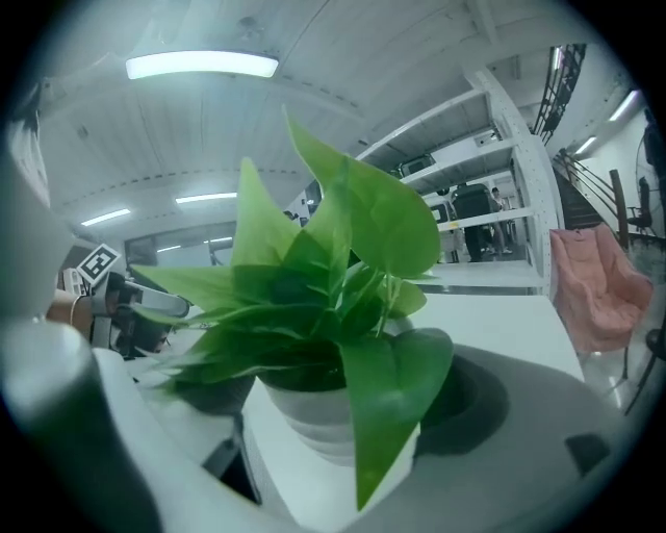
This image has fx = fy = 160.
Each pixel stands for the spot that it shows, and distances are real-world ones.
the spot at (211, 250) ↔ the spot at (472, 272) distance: 5.19 m
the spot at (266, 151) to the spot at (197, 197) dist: 1.51 m
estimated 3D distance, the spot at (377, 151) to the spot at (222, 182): 2.91 m
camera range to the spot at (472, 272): 1.03 m
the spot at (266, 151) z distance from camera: 2.12 m
